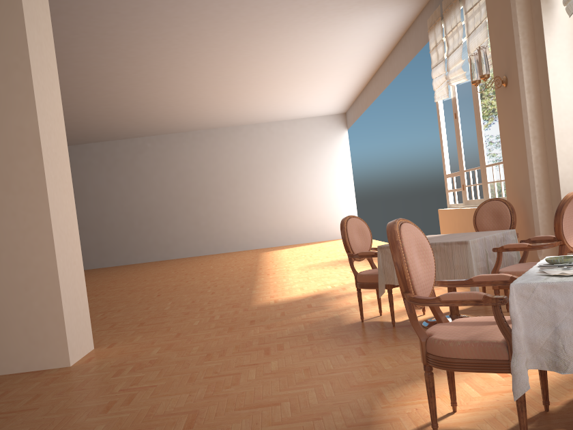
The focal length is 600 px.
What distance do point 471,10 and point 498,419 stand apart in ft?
19.5

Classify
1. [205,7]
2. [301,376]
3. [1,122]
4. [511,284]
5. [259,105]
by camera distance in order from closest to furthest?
[511,284], [301,376], [1,122], [205,7], [259,105]

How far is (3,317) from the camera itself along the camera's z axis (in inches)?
189

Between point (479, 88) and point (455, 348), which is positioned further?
point (479, 88)

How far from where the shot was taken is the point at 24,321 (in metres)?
4.81

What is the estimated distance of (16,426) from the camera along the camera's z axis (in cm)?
337

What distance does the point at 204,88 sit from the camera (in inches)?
533

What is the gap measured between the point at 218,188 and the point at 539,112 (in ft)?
49.0

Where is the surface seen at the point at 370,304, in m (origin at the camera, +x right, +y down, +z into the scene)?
(0.85, 0.91, 6.15)

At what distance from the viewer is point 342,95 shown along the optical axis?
16512 millimetres

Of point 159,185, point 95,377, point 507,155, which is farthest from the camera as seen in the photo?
point 159,185

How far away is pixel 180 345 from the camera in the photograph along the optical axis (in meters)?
5.17

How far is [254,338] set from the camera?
16.6ft

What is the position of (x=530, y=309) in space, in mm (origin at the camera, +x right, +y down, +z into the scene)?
(840, 326, 2085)

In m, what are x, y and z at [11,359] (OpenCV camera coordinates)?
(-2.21, 1.16, 4.80)

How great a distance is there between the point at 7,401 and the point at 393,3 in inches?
308

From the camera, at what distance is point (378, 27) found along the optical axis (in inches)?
415

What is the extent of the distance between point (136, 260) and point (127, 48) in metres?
10.5

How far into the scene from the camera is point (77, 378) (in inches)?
172

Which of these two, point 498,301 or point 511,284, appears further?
point 498,301

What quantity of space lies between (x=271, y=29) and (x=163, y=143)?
33.7 ft

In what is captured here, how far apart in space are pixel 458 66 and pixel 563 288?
6.47m
